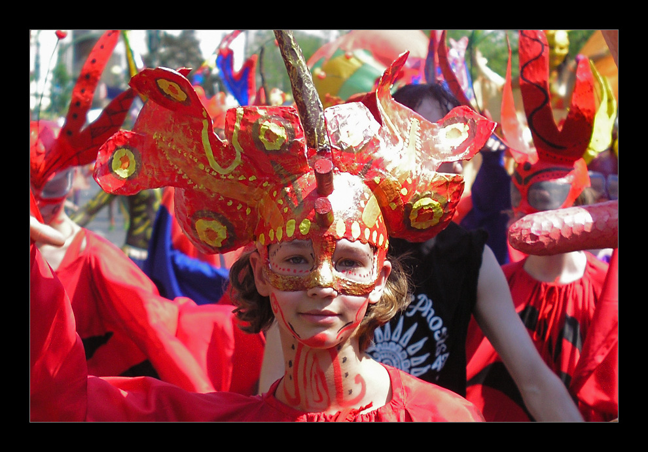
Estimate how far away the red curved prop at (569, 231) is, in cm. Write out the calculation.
Edge pixels: (507, 235), (618, 224)
Real span ≈ 33.7 cm
Span in pixels = √((618 − 507)² + (235 − 224)²) = 112 px
Focal length ≈ 700 px
Depth = focal length × real span / span in pixels = 700 × 33.7 / 112 = 210.6 cm
